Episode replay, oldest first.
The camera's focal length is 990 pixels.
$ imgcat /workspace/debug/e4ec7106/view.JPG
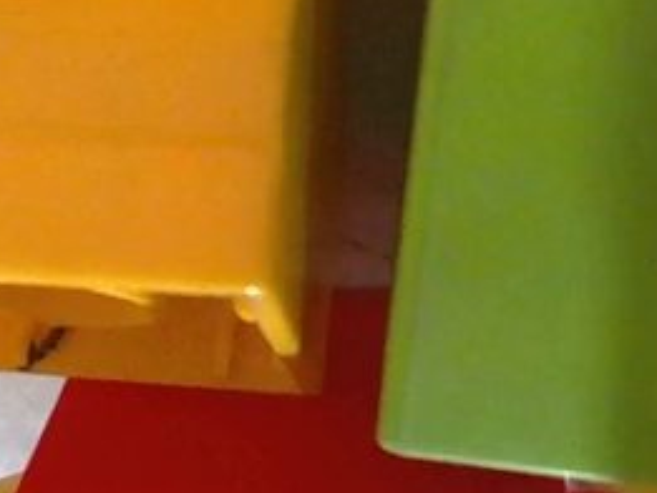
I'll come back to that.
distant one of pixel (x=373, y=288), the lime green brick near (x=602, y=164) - pixel (x=373, y=288)
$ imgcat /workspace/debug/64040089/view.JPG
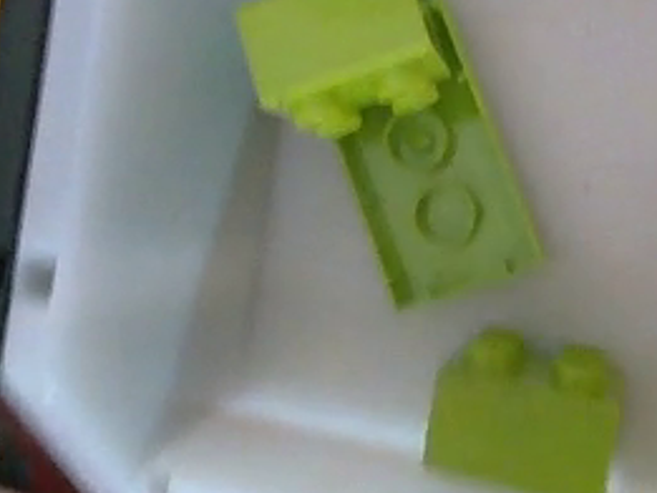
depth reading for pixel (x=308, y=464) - 190 millimeters
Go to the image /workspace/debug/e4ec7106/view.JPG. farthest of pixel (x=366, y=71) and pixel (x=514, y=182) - pixel (x=366, y=71)
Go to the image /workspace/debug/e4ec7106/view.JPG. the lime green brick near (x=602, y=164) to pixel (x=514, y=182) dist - 4 millimeters
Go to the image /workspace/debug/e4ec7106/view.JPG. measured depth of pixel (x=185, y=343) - 75 millimeters
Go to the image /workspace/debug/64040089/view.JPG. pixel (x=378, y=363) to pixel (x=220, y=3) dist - 84 millimeters
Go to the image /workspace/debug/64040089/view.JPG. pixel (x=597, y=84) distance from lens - 200 millimeters
